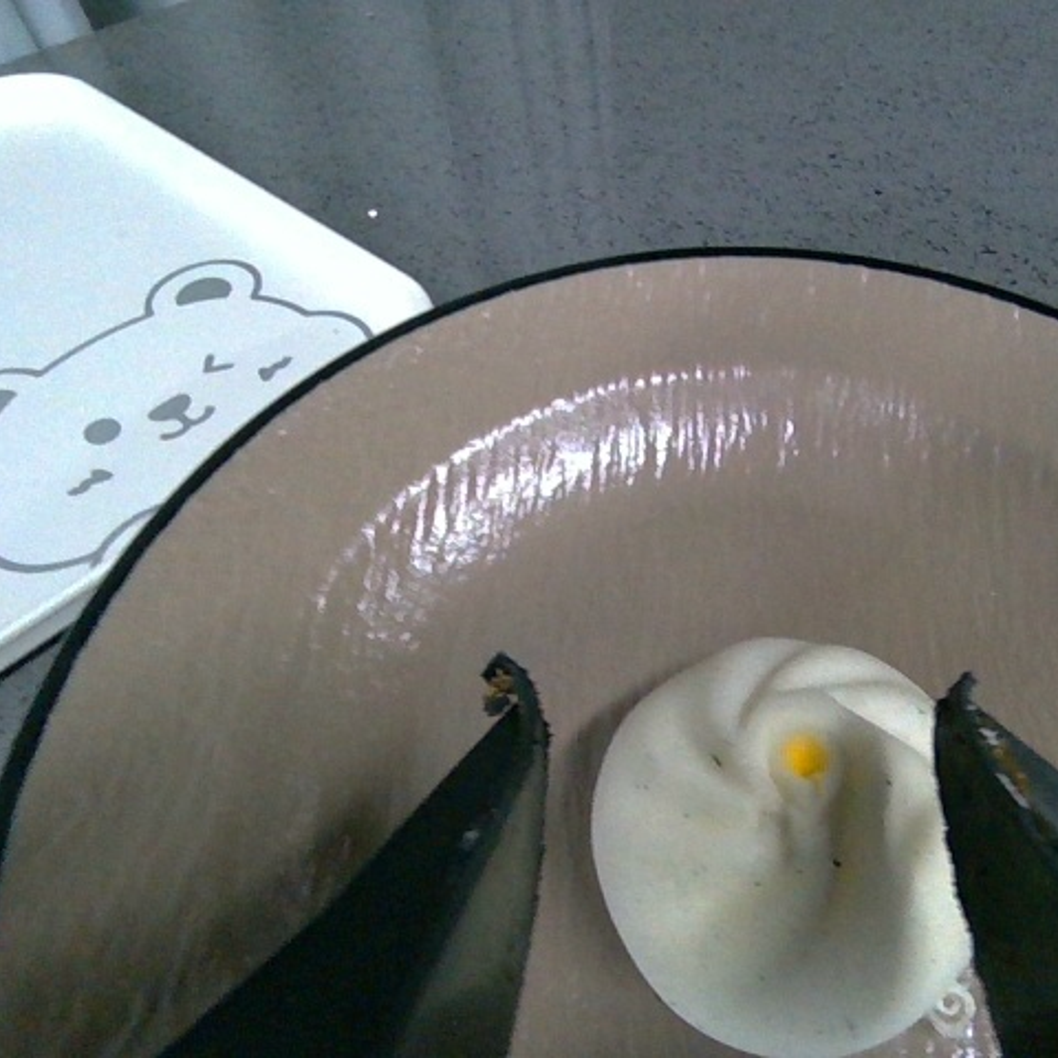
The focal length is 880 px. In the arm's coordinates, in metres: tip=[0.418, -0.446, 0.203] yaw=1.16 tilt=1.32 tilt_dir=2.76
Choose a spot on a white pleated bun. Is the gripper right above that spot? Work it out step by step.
White pleated bun: at (785, 847)
Going straight down, the gripper lands at: (730, 798)
Offset right in the picture: about 0.006 m
Offset up in the picture: about -0.006 m
Picture right, in the arm's axes = (cos(yaw), sin(yaw)) = (cos(1.16), sin(1.16)) = (0.399, 0.917)
Picture up, in the arm's axes = (-sin(yaw), cos(yaw)) = (-0.917, 0.399)
Move = offset right * picture right + offset up * picture up = 0.006 * (0.399, 0.917) + (-0.006) * (-0.917, 0.399) = (0.008, 0.003) m
Goal = tip + move = (0.418, -0.446) + (0.008, 0.003) = (0.426, -0.443) m
Distance to move = sqrt(0.008^2 + 0.003^2) = 0.009 m
Lined up (within 0.02 m)? 0.009 < 0.02, so yes
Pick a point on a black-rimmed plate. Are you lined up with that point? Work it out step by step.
Black-rimmed plate: at (829, 488)
Going straight down, the gripper lands at: (730, 798)
Offset right in the picture: about 0.025 m
Offset up in the picture: about 0.082 m
Picture right, in the arm's axes = (cos(yaw), sin(yaw)) = (cos(1.16), sin(1.16)) = (0.399, 0.917)
Picture up, in the arm's axes = (-sin(yaw), cos(yaw)) = (-0.917, 0.399)
Move = offset right * picture right + offset up * picture up = 0.025 * (0.399, 0.917) + 0.082 * (-0.917, 0.399) = (-0.065, 0.056) m
Goal = tip + move = (0.418, -0.446) + (-0.065, 0.056) = (0.353, -0.390) m
Distance to move = sqrt((-0.065)^2 + 0.056^2) = 0.086 m
Lined up (within 0.02 m)? 0.086 >= 0.02, so no
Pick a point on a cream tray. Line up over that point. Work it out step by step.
Cream tray: at (102, 375)
Going straight down, the gripper lands at: (730, 798)
Offset right in the picture: about -0.178 m
Offset up in the picture: about 0.160 m
Picture right, in the arm's axes = (cos(yaw), sin(yaw)) = (cos(1.16), sin(1.16)) = (0.399, 0.917)
Picture up, in the arm's axes = (-sin(yaw), cos(yaw)) = (-0.917, 0.399)
Move = offset right * picture right + offset up * picture up = -0.178 * (0.399, 0.917) + 0.160 * (-0.917, 0.399) = (-0.218, -0.099) m
Goal = tip + move = (0.418, -0.446) + (-0.218, -0.099) = (0.200, -0.545) m
Distance to move = sqrt((-0.218)^2 + (-0.099)^2) = 0.239 m
Already lined up (within 0.02 m)? 0.239 >= 0.02, so no
